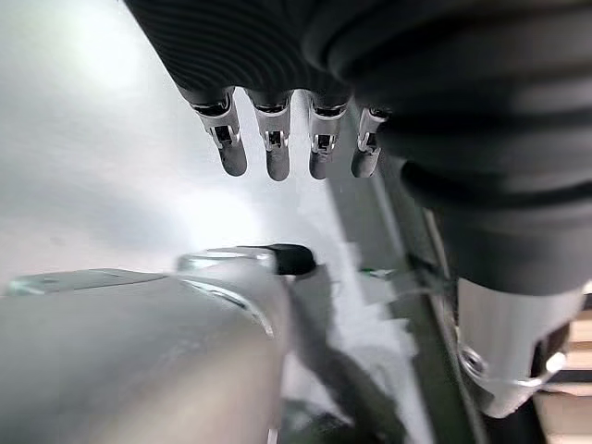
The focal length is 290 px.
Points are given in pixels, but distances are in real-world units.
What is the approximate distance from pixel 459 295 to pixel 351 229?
607 millimetres

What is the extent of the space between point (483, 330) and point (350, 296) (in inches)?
23.86

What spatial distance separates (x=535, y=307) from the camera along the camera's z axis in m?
0.073

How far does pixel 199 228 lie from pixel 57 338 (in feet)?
1.991

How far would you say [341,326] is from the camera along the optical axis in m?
0.678

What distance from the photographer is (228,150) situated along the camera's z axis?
15.9 cm

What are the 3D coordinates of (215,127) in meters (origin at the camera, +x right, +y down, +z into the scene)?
(-0.043, -0.055, 0.142)

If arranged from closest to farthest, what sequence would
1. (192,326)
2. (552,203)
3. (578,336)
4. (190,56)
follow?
(552,203)
(190,56)
(192,326)
(578,336)

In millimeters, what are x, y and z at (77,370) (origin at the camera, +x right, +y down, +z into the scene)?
(-58, 34, 75)

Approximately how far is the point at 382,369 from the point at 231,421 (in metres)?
0.661

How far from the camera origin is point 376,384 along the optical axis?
67.7cm

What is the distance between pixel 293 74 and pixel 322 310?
2.090 feet

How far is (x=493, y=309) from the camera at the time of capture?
80 millimetres

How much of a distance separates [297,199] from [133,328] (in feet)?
1.986

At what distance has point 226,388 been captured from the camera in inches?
4.03

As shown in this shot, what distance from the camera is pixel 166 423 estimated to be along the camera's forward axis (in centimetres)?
7.7

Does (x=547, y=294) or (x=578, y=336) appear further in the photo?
(x=578, y=336)

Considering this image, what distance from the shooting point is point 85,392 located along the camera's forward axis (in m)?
0.070

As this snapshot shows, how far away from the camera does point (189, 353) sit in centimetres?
9.8

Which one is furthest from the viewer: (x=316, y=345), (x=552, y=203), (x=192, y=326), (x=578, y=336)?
(x=316, y=345)

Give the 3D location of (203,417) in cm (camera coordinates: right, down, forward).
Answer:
(-3.0, 5.4, 8.9)

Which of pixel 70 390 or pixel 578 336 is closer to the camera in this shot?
pixel 70 390

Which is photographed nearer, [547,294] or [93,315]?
[547,294]
